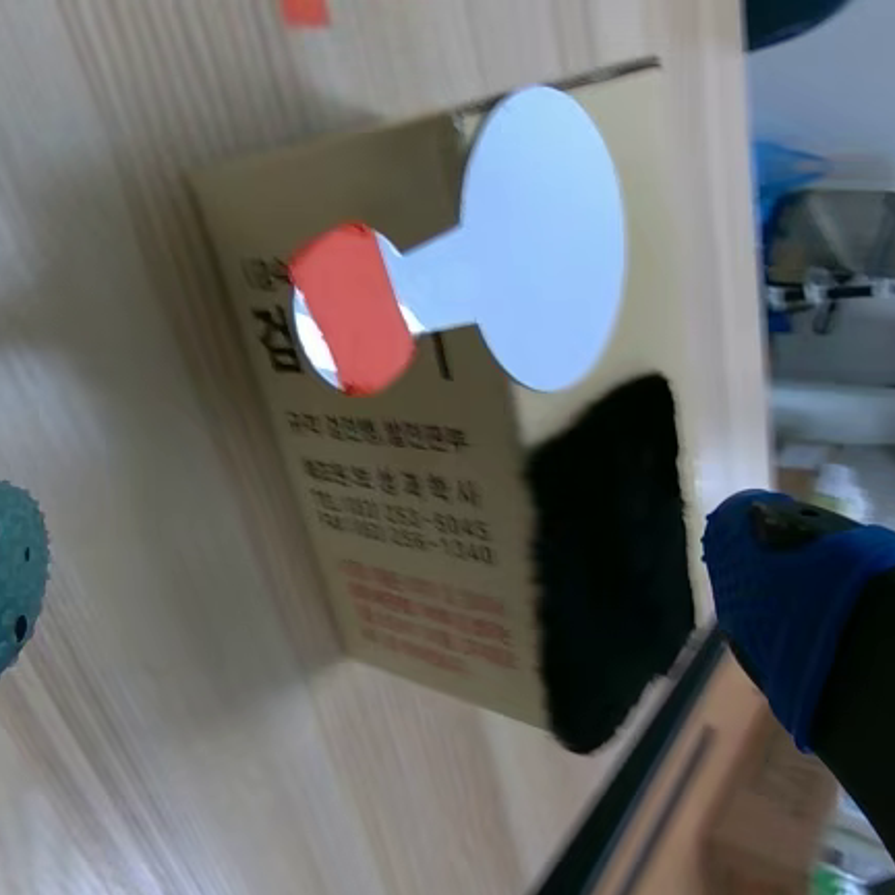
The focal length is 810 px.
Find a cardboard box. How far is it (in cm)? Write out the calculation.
Position in the image: (765, 829)
Edge pixels: (710, 826), (820, 844)
Apparent size = sqrt((820 - 710)**2 + (844 - 826)**2) = 111 px
Actual size ~ 7.8 cm
Distance = focal length * actual size / apparent size = 810 * 7.8 / 111 = 56.9 cm
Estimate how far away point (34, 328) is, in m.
0.205
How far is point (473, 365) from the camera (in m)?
0.196
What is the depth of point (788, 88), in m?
1.730
